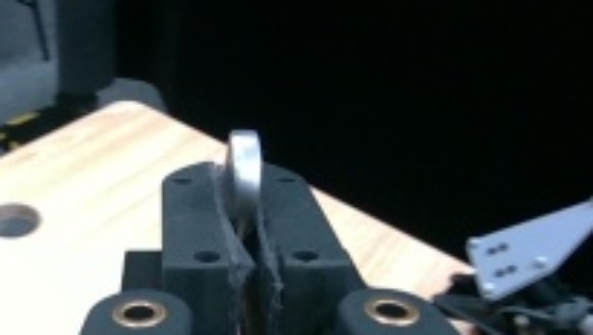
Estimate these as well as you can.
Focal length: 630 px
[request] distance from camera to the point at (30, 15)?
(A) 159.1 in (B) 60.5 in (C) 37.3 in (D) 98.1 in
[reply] D
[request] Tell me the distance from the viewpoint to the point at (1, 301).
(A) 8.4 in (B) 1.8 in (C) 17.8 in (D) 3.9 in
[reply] C
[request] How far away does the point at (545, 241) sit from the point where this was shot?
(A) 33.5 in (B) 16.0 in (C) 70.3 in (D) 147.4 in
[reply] B
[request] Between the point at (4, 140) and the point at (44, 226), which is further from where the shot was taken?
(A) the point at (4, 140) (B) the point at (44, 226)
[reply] A
